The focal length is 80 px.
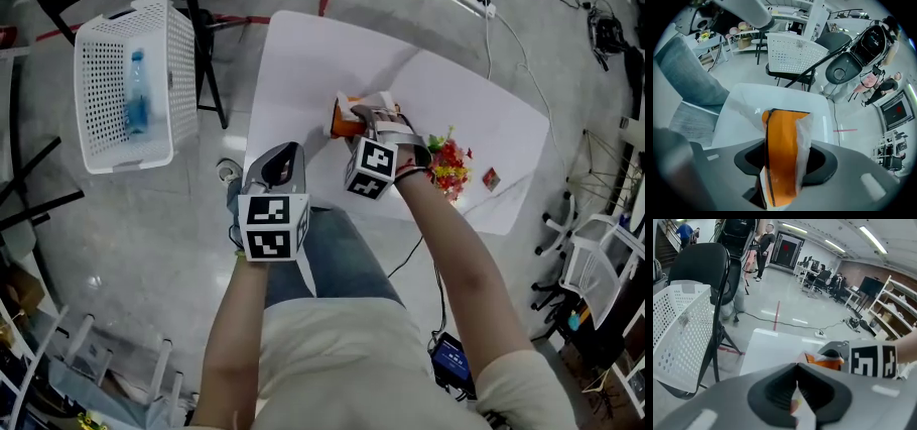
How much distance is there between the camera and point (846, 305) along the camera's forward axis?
11.438ft

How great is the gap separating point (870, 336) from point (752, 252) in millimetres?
3713

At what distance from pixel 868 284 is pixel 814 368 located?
4328mm

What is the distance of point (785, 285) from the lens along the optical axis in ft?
8.677

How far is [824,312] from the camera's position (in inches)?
75.84

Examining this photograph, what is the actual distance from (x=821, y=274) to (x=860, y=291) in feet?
7.538

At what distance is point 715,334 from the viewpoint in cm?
30.5

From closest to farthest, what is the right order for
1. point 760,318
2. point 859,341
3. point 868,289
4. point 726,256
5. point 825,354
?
1. point 859,341
2. point 825,354
3. point 726,256
4. point 760,318
5. point 868,289

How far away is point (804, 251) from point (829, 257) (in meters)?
1.618

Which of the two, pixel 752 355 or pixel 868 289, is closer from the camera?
pixel 752 355

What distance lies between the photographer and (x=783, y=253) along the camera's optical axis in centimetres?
447.7

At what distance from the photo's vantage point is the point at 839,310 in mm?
2525

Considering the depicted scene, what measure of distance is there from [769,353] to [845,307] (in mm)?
3881

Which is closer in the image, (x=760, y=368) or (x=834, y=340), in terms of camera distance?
(x=760, y=368)

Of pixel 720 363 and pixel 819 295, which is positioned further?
pixel 819 295

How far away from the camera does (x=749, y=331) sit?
95.5 cm

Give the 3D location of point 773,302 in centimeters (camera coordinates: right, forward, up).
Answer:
(-22.8, 158.5, 40.9)

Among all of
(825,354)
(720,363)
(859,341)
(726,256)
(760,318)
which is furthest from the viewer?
(760,318)

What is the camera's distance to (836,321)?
1.757 metres

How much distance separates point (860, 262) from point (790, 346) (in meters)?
5.781

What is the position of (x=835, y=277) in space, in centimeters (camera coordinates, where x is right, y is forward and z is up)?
(255.0, 353.2, 242.5)

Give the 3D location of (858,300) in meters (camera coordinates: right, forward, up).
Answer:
(3.349, 2.995, 1.124)

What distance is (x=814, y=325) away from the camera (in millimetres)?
1388
